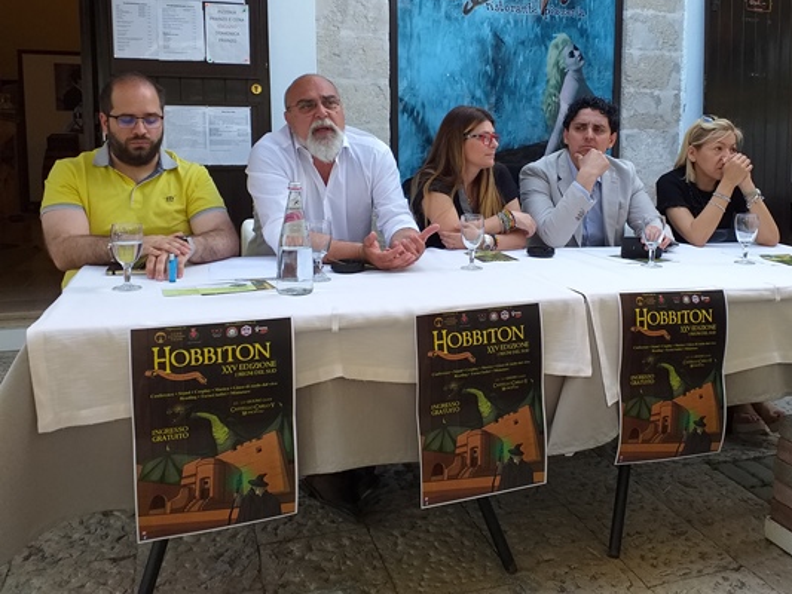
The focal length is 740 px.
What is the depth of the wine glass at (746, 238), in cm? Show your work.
Endpoints: (746, 212), (746, 264)
True span ≈ 16.7 cm
Apparent span = 264 - 212 = 52 px
Depth = focal length × true span / apparent span = 740 × 16.7 / 52 = 237.7 cm
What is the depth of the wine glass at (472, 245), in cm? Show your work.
Endpoints: (472, 213), (472, 270)
True span ≈ 17.4 cm
Apparent span = 270 - 213 = 57 px
Depth = focal length × true span / apparent span = 740 × 17.4 / 57 = 225.9 cm
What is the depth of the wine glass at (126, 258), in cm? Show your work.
Endpoints: (127, 223), (123, 292)
True span ≈ 17.5 cm
Apparent span = √((127 - 123)² + (292 - 223)²) = 69 px
Depth = focal length × true span / apparent span = 740 × 17.5 / 69 = 187.7 cm
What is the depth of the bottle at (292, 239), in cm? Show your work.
Endpoints: (295, 182), (294, 295)
True span ≈ 28.3 cm
Apparent span = √((295 - 294)² + (295 - 182)²) = 113 px
Depth = focal length × true span / apparent span = 740 × 28.3 / 113 = 185.3 cm
